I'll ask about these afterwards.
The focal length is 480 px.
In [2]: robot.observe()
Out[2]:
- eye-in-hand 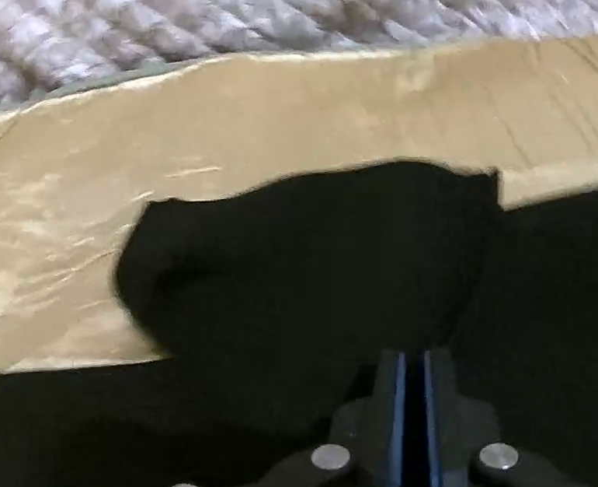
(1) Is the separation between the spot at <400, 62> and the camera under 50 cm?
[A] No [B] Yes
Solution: B
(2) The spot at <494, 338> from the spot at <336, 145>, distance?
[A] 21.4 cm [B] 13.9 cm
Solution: B
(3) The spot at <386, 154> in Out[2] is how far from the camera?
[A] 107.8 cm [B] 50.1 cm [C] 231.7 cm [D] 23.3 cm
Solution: D
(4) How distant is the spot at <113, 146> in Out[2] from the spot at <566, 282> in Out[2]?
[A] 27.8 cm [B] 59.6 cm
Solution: A
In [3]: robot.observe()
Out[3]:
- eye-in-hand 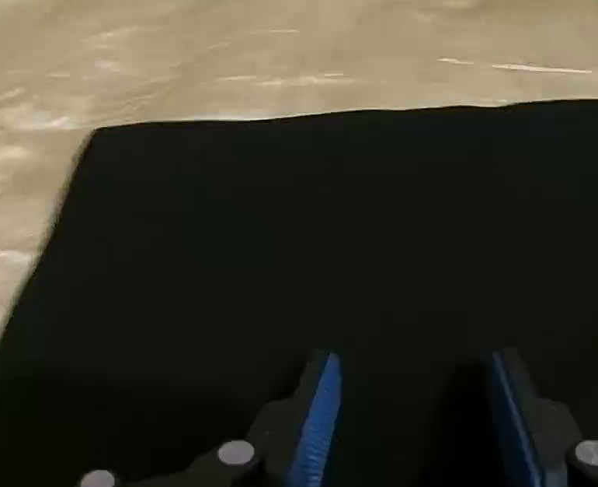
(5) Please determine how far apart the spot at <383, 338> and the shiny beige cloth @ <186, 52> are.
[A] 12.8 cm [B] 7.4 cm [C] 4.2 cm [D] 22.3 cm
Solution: D
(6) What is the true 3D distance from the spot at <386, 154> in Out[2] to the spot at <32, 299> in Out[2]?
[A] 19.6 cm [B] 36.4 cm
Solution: A
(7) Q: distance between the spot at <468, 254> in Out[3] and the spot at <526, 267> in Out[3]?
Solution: 2.0 cm
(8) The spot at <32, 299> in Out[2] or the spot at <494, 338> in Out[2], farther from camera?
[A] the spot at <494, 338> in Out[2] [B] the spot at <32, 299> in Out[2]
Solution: B
